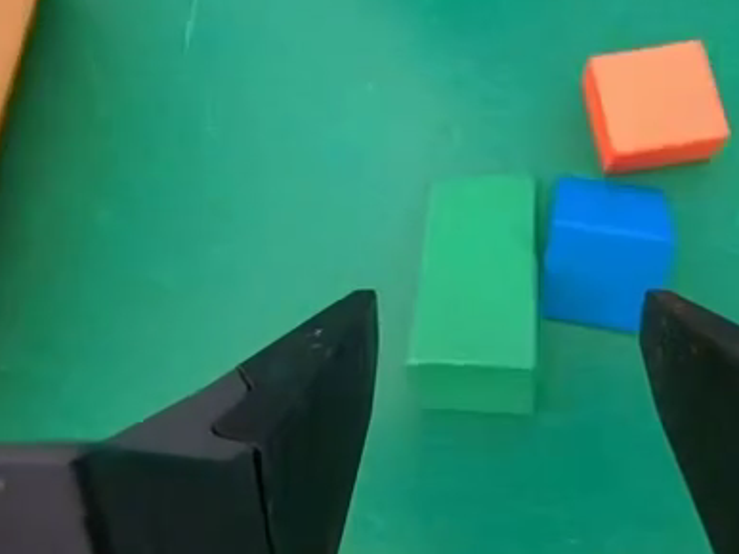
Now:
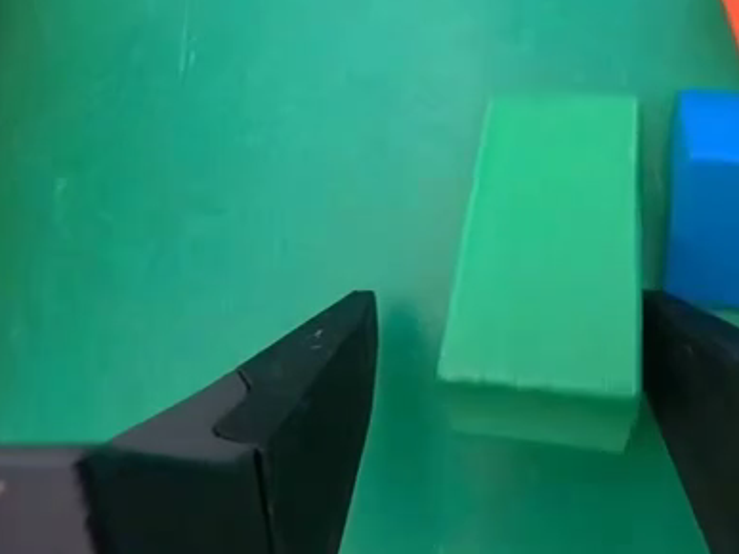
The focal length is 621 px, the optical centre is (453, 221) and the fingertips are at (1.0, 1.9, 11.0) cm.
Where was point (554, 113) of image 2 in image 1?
[475, 189]
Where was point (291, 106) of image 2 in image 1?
[286, 168]
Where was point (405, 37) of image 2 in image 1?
[373, 125]
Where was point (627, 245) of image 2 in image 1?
[528, 275]
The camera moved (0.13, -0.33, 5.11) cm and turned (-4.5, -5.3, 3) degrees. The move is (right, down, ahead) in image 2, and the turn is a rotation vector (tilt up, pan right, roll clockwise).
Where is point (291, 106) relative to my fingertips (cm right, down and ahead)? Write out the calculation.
Same point in image 1: (286, 168)
Lens distortion: small
With the camera's turn undone = (286, 168) rotated by (4.5, 5.3, -3) degrees = (341, 127)
Parallax in x = 341 - 291 = 50 px
Pixels from centre = 341 - 453 = -112 px
Depth = (focal length · move right - pixels from centre · move ahead) / parallax = (621 · 0.13 - (-112) · 5.11) / 50 = (80.73 - (-572.32)) / 50 = 653.05 / 50 = 13.1 cm
Right of the camera = (x - centre x) · depth / focal length = (291 - 453) · 13.1 / 621 = -3.4 cm
Down from the camera = (y - centre y) · depth / focal length = (106 - 221) · 13.1 / 621 = -2.4 cm
Offset = (right, down, depth) - fingertips = (-3.4, -2.4, 13.1) - (1.0, 1.9, 11.0) = (-4.4, -4.3, 2.1) cm
Between the fingers? no
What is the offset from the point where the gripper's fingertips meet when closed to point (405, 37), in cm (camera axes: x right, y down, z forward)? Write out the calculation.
Same point in image 1: (373, 125)
Lens distortion: small
With the camera's turn undone = (373, 125) rotated by (4.5, 5.3, -3) degrees = (424, 78)
Parallax in y = 78 - 37 = 41 px
Pixels from centre = 78 - 221 = -143 px
Depth = (focal length · move down - pixels from centre · move ahead) / parallax = (621 · (-0.33) - (-143) · 5.11) / 41 = (-204.93 - (-730.73)) / 41 = 525.8 / 41 = 12.8 cm
Right of the camera = (x - centre x) · depth / focal length = (405 - 453) · 12.8 / 621 = -1.0 cm
Down from the camera = (y - centre y) · depth / focal length = (37 - 221) · 12.8 / 621 = -3.8 cm
Offset = (right, down, depth) - fingertips = (-1.0, -3.8, 12.8) - (1.0, 1.9, 11.0) = (-2.0, -5.7, 1.8) cm
Between the fingers? no
